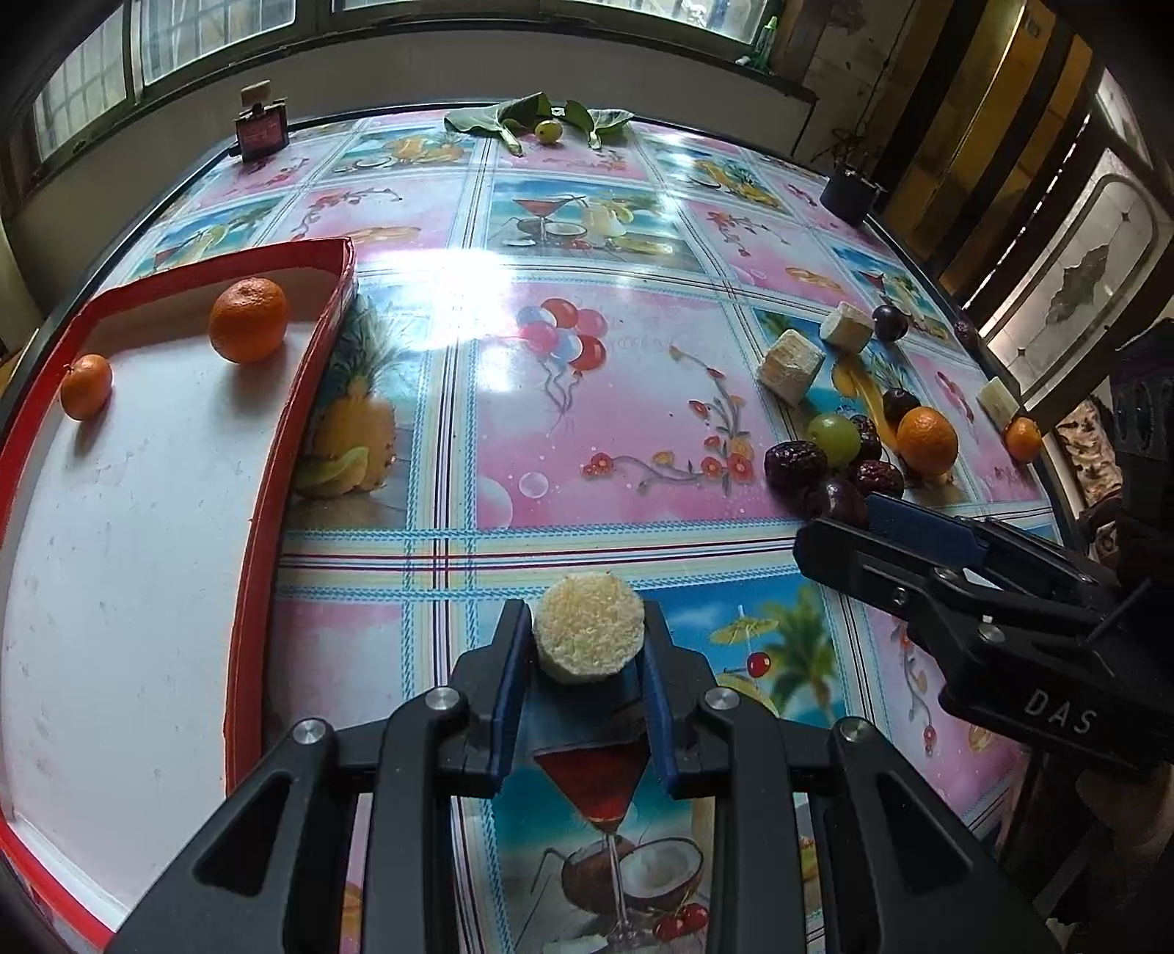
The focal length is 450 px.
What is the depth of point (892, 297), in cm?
30.2
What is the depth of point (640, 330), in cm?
19.9
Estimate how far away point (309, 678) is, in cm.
10.8
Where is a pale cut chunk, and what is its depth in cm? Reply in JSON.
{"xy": [588, 621], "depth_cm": 10.5}
